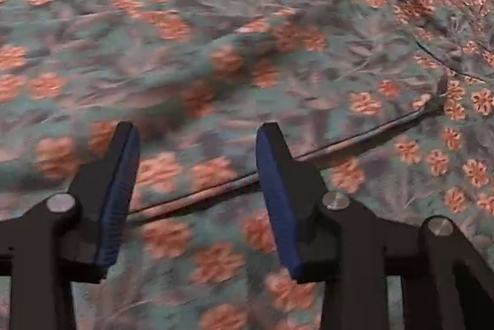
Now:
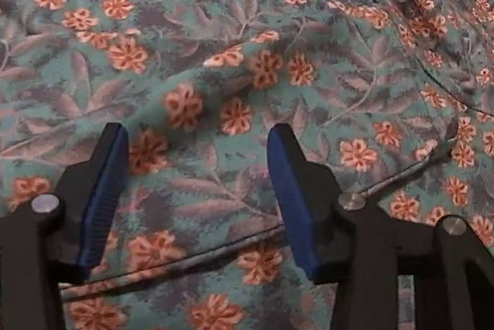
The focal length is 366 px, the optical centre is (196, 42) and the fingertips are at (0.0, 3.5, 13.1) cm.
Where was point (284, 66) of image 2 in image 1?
[300, 35]
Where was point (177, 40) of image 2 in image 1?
[212, 16]
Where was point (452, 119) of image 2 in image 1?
[442, 77]
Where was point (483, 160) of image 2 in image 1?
[472, 115]
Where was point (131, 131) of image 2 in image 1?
[185, 82]
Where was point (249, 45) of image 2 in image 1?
[271, 17]
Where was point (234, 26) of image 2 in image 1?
[255, 7]
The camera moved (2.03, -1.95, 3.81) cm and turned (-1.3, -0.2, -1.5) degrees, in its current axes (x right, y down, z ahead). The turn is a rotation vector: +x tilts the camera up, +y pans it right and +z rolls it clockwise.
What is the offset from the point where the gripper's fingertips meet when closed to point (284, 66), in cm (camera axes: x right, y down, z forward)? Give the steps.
In image 1: (300, 35)
Lens distortion: small
With the camera's turn undone = (300, 35) rotated by (1.3, 0.2, 1.5) degrees = (302, 29)
Parallax in y = 29 − 66 = -37 px
Pixels from centre = 29 − 42 = -13 px
Depth = (focal length × move down − pixels from centre × move ahead) ÷ parallax = (366 × (-1.95) − (-13) × 3.81) ÷ (-37) = (-713.7 − (-49.53)) ÷ (-37) = -664.17 ÷ (-37) = 18.0 cm
Right of the camera = (x − centre x) × depth ÷ focal length = (284 − 196) × 18.0 ÷ 366 = 4.3 cm
Down from the camera = (y − centre y) × depth ÷ focal length = (66 − 42) × 18.0 ÷ 366 = 1.2 cm
Offset = (right, down, depth) − fingertips = (4.3, 1.2, 18.0) − (0.0, 3.5, 13.1) = (4.3, -2.3, 4.9) cm
Between the fingers? no
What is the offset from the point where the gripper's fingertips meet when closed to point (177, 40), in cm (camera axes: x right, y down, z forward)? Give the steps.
In image 1: (212, 16)
Lens distortion: small
With the camera's turn undone = (212, 16) rotated by (1.3, 0.2, 1.5) degrees = (214, 8)
Parallax in x = 214 − 177 = 37 px
Pixels from centre = 214 − 196 = 18 px
Depth = (focal length × move right − pixels from centre × move ahead) ÷ parallax = (366 × 2.03 − 18 × 3.81) ÷ 37 = (742.98 − 68.58) ÷ 37 = 674.4 ÷ 37 = 18.2 cm
Right of the camera = (x − centre x) × depth ÷ focal length = (177 − 196) × 18.2 ÷ 366 = -0.9 cm
Down from the camera = (y − centre y) × depth ÷ focal length = (40 − 42) × 18.2 ÷ 366 = -0.1 cm
Offset = (right, down, depth) − fingertips = (-0.9, -0.1, 18.2) − (0.0, 3.5, 13.1) = (-0.9, -3.6, 5.1) cm
Between the fingers? no
